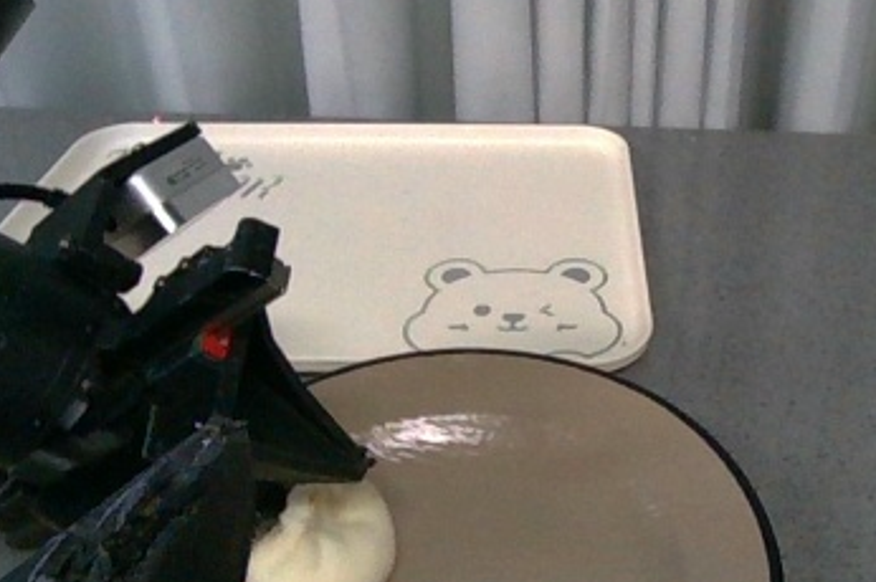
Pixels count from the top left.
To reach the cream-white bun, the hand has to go left.
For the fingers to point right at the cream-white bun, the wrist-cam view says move down.
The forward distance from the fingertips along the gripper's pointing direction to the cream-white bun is six inches.
